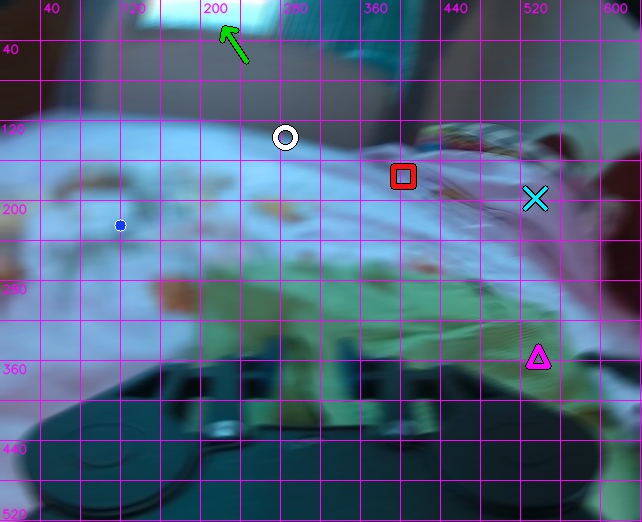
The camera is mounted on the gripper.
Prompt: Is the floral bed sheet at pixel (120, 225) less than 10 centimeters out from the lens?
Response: no

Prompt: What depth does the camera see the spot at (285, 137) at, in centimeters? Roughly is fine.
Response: approximately 143 centimeters

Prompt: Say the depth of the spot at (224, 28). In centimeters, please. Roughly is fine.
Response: approximately 106 centimeters

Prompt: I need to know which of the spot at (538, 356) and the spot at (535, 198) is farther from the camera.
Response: the spot at (535, 198)

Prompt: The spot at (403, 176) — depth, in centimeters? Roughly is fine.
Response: approximately 77 centimeters

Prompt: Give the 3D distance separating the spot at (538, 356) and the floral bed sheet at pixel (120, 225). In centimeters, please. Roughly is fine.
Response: approximately 43 centimeters

